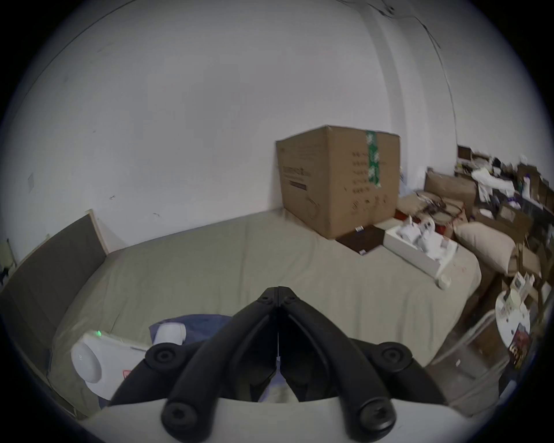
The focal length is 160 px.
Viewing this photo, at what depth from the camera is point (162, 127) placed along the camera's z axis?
775mm

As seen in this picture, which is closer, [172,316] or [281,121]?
[172,316]

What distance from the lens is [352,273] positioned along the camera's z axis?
0.492 m

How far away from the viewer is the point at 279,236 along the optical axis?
2.629 ft

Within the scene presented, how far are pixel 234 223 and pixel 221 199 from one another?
204 millimetres

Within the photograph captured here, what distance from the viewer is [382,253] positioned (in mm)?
557

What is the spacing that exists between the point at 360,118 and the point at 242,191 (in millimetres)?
1307

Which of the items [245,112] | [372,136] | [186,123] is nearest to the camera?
[372,136]

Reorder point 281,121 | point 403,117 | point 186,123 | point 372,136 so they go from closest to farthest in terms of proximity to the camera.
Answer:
point 372,136
point 186,123
point 281,121
point 403,117

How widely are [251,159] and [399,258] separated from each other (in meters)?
1.027

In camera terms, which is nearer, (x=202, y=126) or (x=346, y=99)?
(x=202, y=126)

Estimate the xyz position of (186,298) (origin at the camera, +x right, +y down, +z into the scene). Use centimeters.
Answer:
(-30.3, 25.9, 45.9)

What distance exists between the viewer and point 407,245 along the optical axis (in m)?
0.484

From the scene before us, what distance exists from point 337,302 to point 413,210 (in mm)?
827

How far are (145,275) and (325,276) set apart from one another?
2.572ft

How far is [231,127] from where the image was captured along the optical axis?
0.942 meters

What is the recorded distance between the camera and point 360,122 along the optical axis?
1248 millimetres

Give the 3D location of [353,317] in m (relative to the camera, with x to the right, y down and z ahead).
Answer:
(0.195, 0.243, 0.343)

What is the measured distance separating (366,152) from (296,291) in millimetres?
648

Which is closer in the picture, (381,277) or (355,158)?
(381,277)

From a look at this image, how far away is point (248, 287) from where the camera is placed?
49.9cm

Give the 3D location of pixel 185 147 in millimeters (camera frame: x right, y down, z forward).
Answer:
(-590, -477, 883)

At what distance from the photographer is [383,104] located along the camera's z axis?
1265mm
